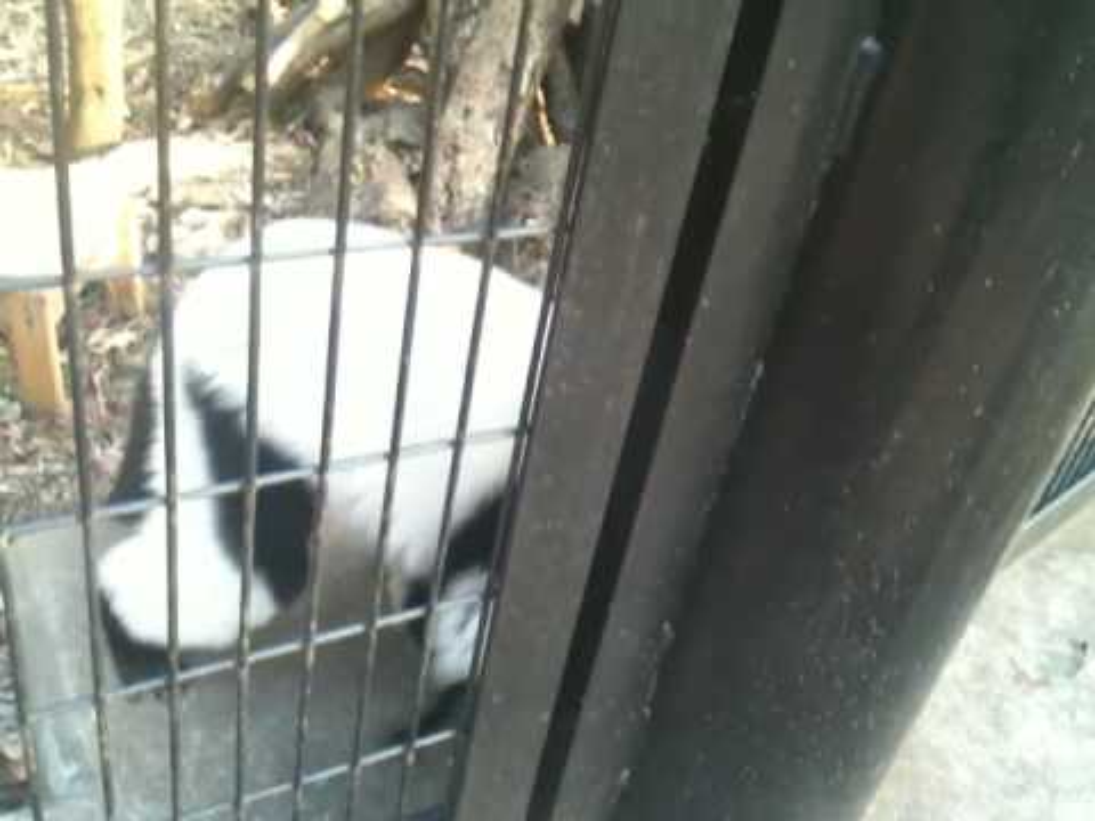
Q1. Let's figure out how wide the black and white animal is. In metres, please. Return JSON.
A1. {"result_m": 0.84}

